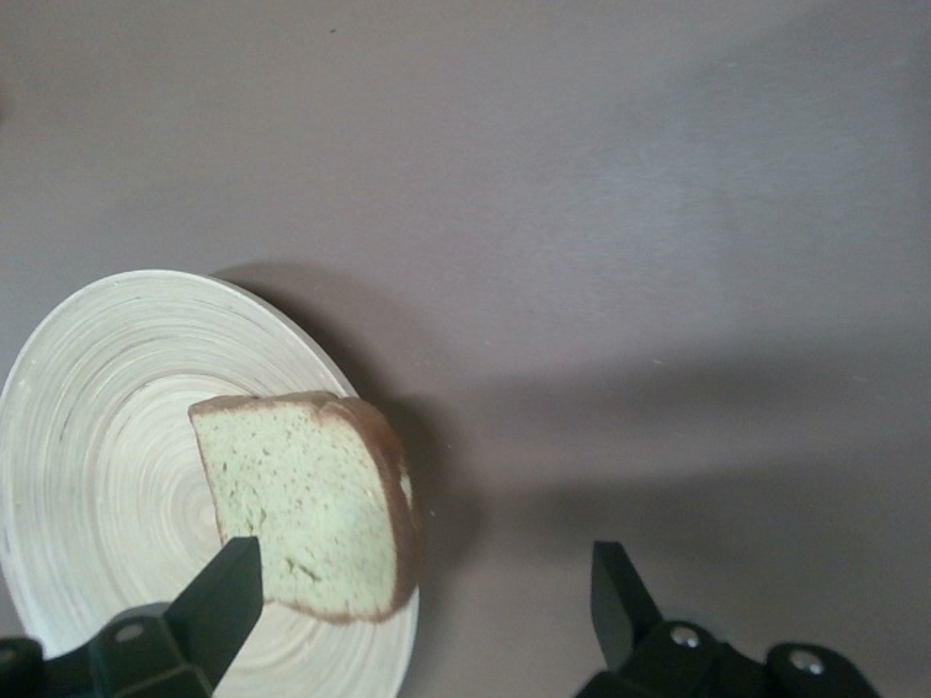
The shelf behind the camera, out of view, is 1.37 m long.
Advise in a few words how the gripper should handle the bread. Grip gently to avoid squashing it.
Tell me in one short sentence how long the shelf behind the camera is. The shelf behind the camera is 1.37 m long.
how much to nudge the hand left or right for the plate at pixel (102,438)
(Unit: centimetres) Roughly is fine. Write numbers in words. Left: twenty-two centimetres
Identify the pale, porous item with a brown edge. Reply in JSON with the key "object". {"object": "slice of bread"}
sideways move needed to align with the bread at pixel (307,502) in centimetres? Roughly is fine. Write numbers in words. Left: seven centimetres
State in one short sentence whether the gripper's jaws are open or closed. The gripper's jaws are open.
